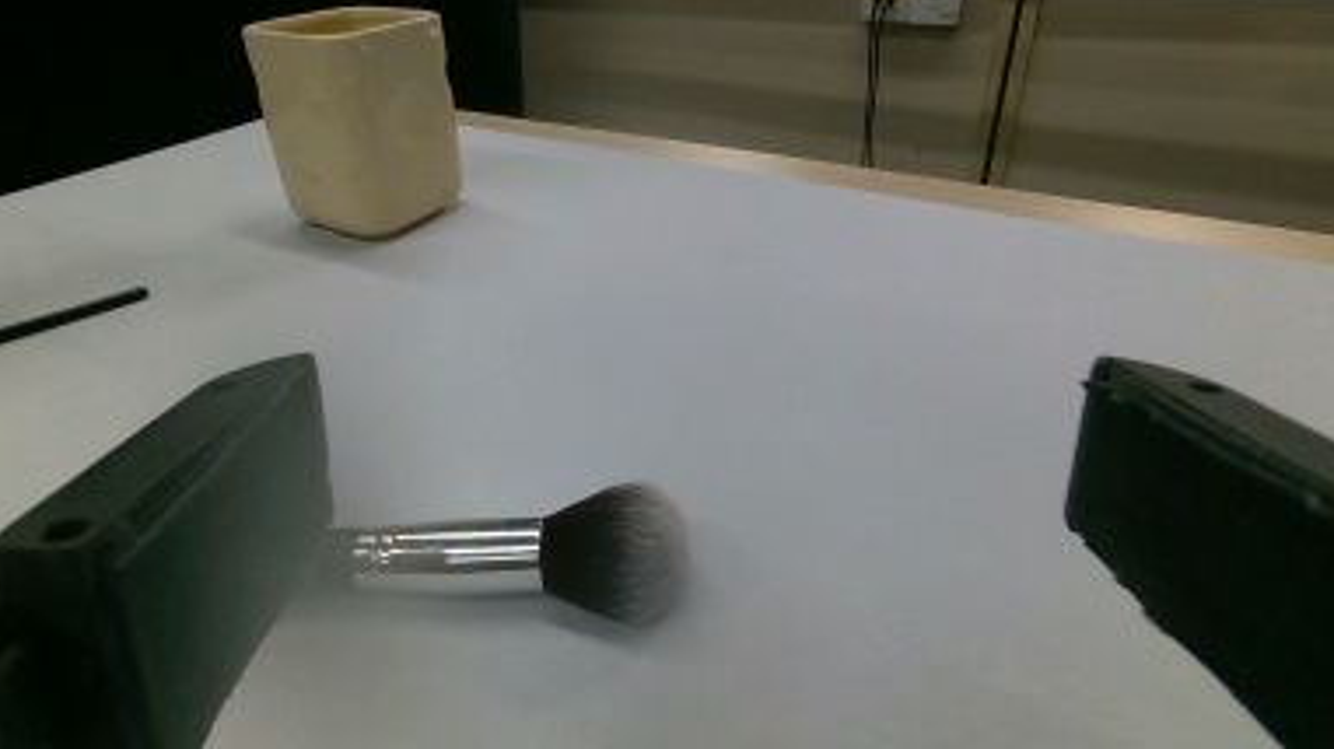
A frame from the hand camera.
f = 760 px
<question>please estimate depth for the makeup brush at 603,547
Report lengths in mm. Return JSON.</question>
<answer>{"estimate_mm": 191}</answer>
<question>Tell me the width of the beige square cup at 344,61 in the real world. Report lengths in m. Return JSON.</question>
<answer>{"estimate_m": 0.099}</answer>
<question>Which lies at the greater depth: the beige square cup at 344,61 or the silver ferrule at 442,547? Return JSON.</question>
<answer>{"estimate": "beige square cup"}</answer>
